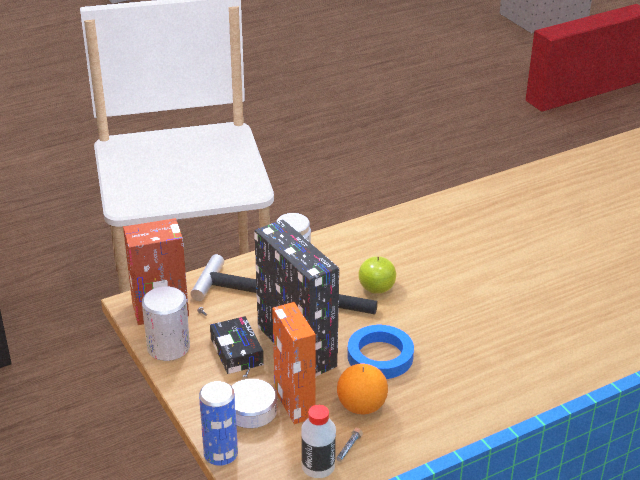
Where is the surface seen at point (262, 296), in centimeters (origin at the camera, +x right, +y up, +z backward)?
(-9.9, -9.7, -192.7)

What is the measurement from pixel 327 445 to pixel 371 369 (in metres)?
0.174

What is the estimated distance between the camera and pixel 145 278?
1.936 metres

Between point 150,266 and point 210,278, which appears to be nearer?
point 150,266

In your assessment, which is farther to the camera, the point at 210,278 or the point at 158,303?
the point at 210,278

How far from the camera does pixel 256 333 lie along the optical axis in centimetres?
197.6

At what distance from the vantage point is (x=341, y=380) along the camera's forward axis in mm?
1793

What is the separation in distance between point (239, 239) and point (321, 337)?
1621mm

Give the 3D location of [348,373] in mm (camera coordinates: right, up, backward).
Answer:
(45, -213, -1791)

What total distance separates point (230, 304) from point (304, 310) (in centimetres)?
27.1

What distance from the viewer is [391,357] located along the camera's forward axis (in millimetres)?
1927

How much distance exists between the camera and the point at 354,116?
4163 mm

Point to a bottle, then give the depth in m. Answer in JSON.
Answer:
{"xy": [318, 443], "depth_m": 1.661}

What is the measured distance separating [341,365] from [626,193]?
804 mm

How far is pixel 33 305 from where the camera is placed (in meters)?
3.264

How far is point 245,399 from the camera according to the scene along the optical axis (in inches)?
70.56

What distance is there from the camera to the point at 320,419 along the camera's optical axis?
1.647m

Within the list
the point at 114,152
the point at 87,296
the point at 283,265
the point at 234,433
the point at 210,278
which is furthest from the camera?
the point at 87,296
